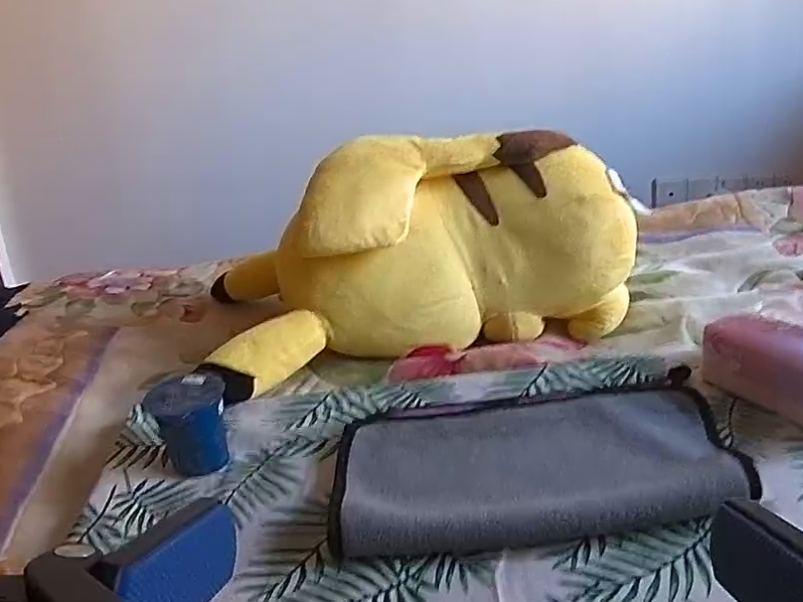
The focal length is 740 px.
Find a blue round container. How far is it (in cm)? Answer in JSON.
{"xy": [186, 409], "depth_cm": 54.1}
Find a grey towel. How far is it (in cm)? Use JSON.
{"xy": [534, 472], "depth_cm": 53.0}
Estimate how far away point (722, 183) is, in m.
1.824
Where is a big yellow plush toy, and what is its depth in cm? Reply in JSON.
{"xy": [412, 243], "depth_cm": 73.2}
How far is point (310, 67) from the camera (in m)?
1.630
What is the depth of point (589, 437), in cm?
56.7
